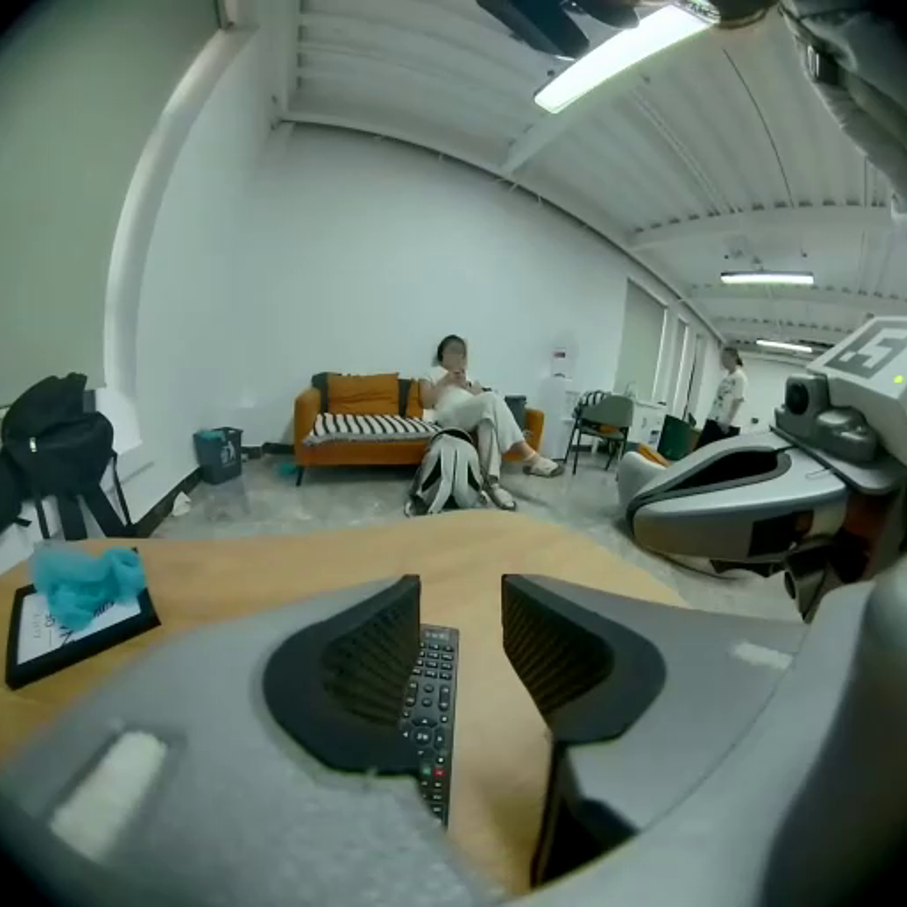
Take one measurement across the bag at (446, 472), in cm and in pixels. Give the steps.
Physical size ≈ 33.5 cm
Opposite edges: (418, 472), (480, 472)
Size in the image = 480 - 418 = 62 px
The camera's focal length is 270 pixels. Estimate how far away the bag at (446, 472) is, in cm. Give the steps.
Distance from the camera = focal length · physical size / size in the image = 270 · 33.5 / 62 = 145.9 cm
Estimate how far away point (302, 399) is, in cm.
134.6
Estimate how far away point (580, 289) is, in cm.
254.2
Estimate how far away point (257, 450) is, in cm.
179.8
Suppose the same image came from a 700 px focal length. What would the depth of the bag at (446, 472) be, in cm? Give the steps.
Distance from the camera = focal length · physical size / size in the image = 700 · 33.5 / 62 = 378.2 cm
